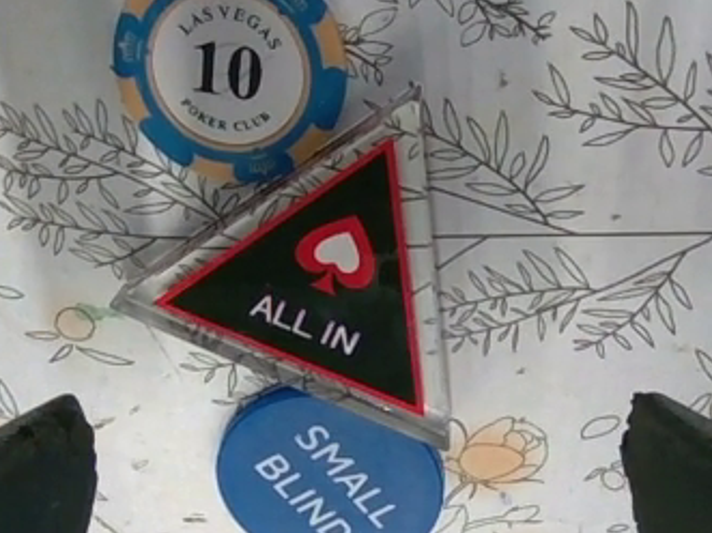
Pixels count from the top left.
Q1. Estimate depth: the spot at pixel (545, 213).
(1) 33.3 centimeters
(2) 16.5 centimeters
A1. 2

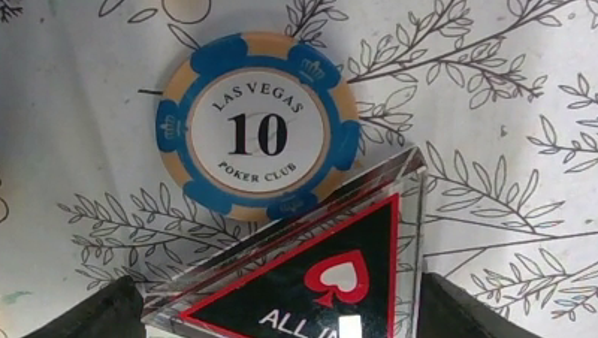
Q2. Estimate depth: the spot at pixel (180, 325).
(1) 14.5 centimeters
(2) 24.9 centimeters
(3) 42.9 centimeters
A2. 1

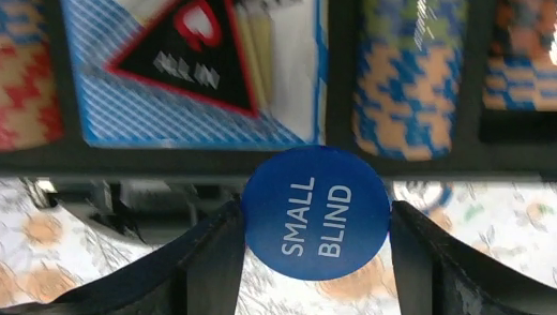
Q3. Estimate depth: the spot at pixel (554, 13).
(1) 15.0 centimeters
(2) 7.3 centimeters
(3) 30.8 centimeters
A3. 1

